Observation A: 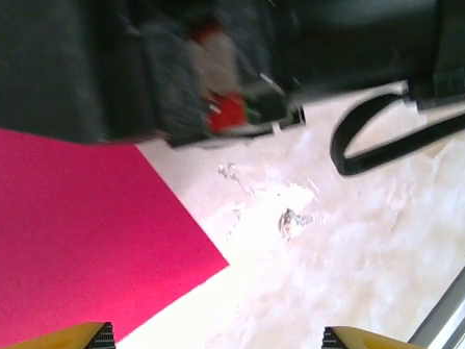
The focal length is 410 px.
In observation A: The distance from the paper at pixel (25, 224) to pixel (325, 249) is 13.7 centimeters.
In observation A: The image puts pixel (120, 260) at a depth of 16.4 centimeters.
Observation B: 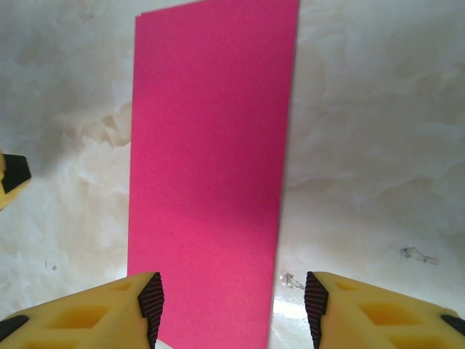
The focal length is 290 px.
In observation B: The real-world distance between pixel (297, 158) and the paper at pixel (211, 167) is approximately 4.6 centimeters.
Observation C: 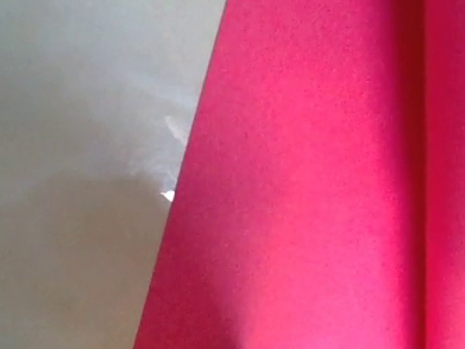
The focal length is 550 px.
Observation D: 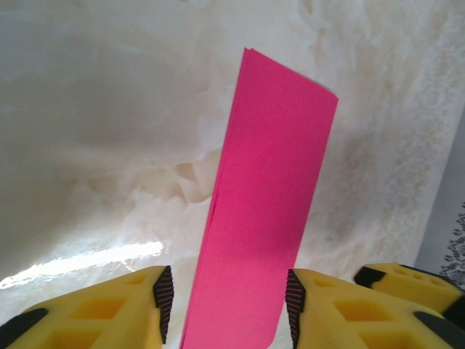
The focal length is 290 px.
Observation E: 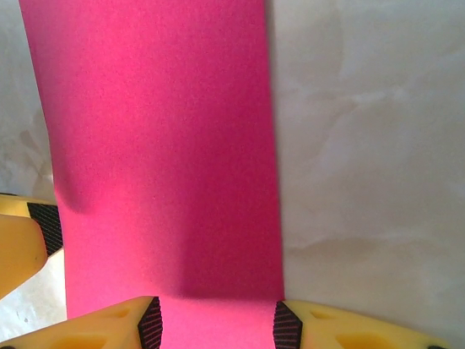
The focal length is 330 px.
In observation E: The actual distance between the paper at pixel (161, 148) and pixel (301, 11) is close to 5.3 centimeters.
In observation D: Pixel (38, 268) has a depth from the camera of 9.8 centimeters.
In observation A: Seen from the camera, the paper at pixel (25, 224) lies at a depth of 15.0 centimeters.
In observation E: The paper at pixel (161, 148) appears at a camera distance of 9.9 centimeters.
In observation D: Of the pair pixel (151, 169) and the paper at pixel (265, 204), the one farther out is the paper at pixel (265, 204).
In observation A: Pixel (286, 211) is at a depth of 19.5 centimeters.
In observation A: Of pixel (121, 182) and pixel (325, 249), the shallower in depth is pixel (121, 182).
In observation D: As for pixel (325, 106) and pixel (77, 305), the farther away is pixel (325, 106).
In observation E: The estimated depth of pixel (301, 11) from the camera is 6.9 centimeters.
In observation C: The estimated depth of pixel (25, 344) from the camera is 6.7 centimeters.
